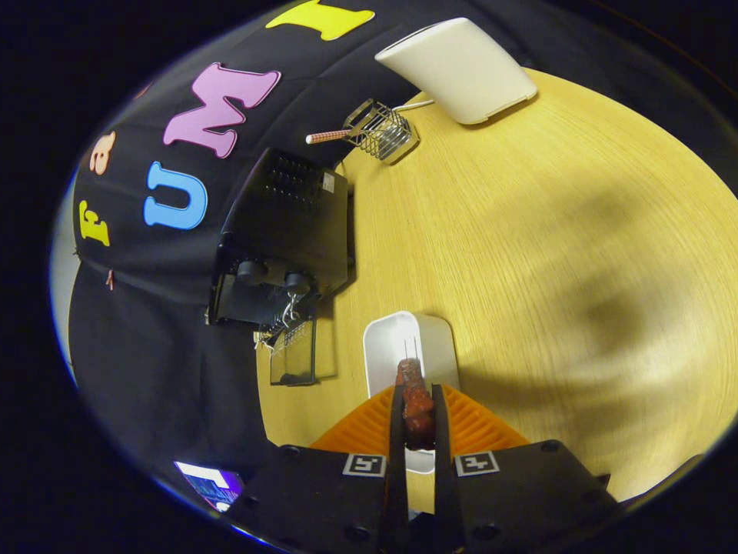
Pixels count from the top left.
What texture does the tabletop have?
Light wood grain
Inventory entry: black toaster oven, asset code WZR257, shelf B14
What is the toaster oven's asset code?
The toaster oven's asset code is WZR257.
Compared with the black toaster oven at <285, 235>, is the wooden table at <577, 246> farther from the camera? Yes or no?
no
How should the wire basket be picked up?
By its handle
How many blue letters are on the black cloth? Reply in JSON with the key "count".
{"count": 1}
